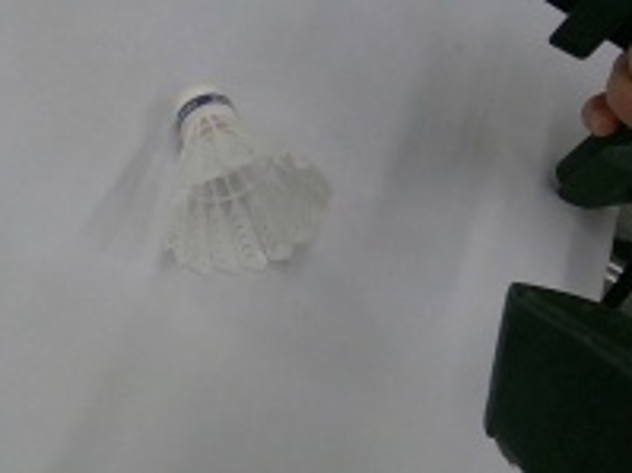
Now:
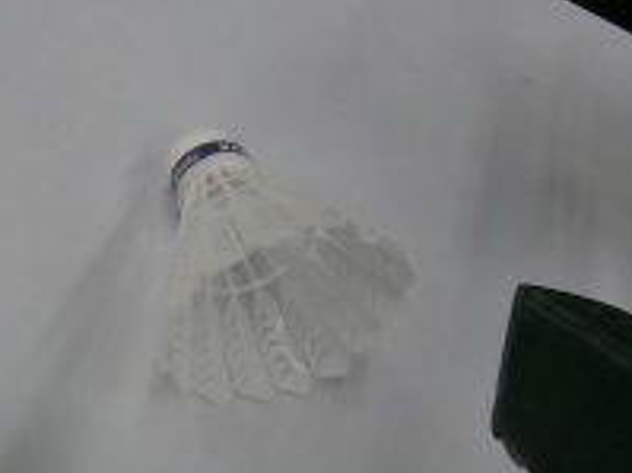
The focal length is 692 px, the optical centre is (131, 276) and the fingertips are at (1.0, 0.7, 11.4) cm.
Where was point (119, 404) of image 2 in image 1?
[137, 270]
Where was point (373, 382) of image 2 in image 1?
[308, 264]
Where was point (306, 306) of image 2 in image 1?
[266, 211]
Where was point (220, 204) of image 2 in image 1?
[209, 139]
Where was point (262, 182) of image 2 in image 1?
[238, 125]
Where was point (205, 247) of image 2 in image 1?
[197, 168]
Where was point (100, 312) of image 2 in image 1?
[125, 209]
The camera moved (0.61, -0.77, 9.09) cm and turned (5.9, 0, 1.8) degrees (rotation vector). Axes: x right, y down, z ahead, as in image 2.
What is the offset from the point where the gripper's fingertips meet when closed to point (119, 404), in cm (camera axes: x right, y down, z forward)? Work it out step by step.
Same point in image 1: (137, 270)
Lens distortion: small
Corrected for the turn = (137, 270) rotated by (-5.9, 0, -1.8) degrees = (138, 341)
Shift in y = 341 - 404 = -63 px
Pixels from centre = 341 - 276 = 65 px
Depth = (focal length × move down - pixels from centre × move ahead) / shift = (692 × (-0.77) - 65 × 9.09) / (-63) = (-532.84 - 590.85) / (-63) = -1123.69 / (-63) = 17.8 cm
Right of the camera = (x - centre x) × depth / focal length = (119 - 131) × 17.8 / 692 = -0.3 cm
Down from the camera = (y - centre y) × depth / focal length = (404 - 276) × 17.8 / 692 = 3.3 cm
From the fingertips = (right, down, depth) - fingertips = (-0.3, 3.3, 17.8) - (1.0, 0.7, 11.4) = (-1.3, 2.6, 6.4) cm
Is that point where the fingertips would close? no
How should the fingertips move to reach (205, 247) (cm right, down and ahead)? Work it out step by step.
Same point in image 1: (197, 168)
Lens distortion: small, but there's too little parallax to triangulate reliably
Estimated depth ≈ 19.4 cm
Right of the camera = (x - centre x) × depth / focal length = (205 - 131) × 19.4 / 692 = 2.1 cm
Down from the camera = (y - centre y) × depth / focal length = (247 - 276) × 19.4 / 692 = -0.8 cm
From the fingertips = (right, down, depth) - fingertips = (2.1, -0.8, 19.4) - (1.0, 0.7, 11.4) = (1.1, -1.5, 8.0) cm
Is that point where the fingertips would close? no
